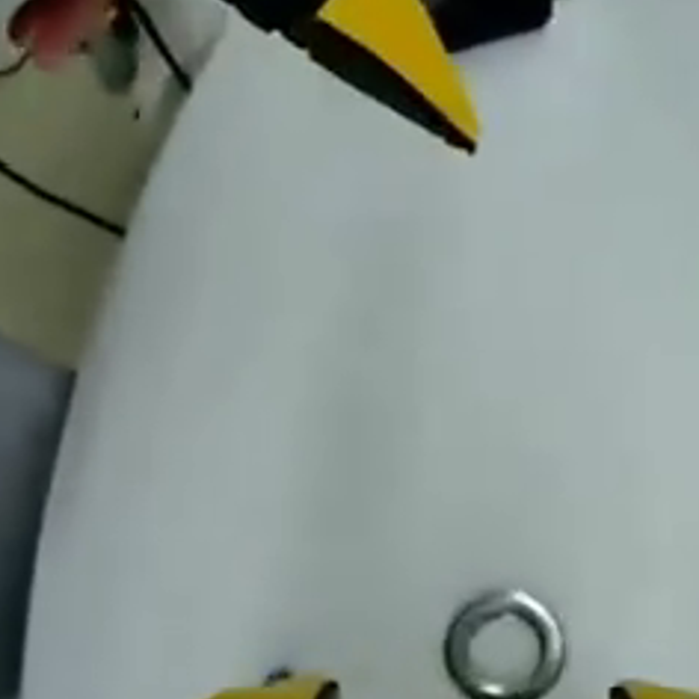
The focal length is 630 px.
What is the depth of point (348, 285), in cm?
22.4
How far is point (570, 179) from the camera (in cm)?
23.4
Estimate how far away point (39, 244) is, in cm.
111.7
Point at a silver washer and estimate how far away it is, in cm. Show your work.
Position in the image: (493, 608)
Edge pixels: (445, 648), (564, 648)
Span in the image = 564 - 445 = 119 px
Actual span ≈ 3.6 cm
Distance = focal length × actual span / span in the image = 630 × 3.6 / 119 = 19.1 cm
